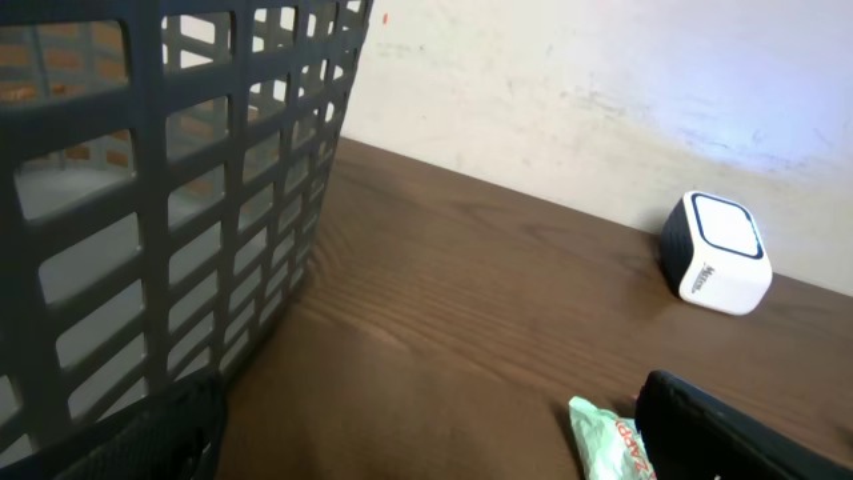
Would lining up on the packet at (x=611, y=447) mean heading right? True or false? True
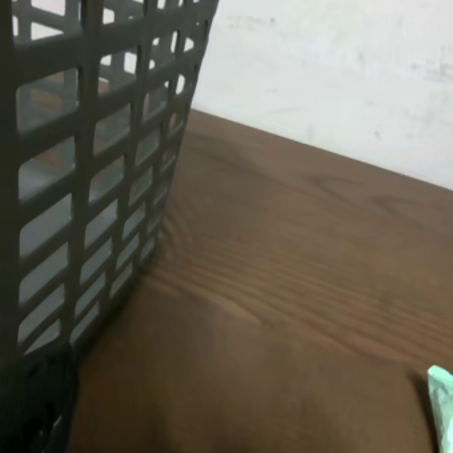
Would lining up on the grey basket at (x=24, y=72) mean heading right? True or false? False
